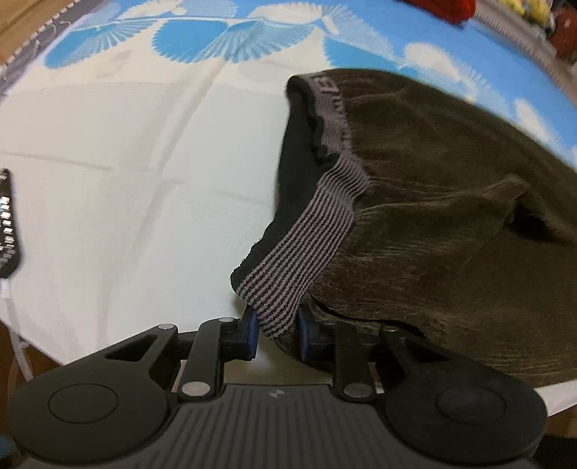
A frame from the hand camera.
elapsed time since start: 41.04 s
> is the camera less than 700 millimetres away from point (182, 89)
Yes.
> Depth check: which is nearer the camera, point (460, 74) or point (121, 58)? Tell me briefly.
Point (121, 58) is nearer.
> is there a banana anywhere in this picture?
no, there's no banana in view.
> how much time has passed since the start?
41.04 s
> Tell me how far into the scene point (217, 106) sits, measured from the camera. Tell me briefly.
About 301 millimetres.
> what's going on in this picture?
a black gripper is at the ribbed edge of a dark piece of fabric, which lies over a plain white surface with a blue and white patterned one behind it.
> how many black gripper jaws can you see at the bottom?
two jaws
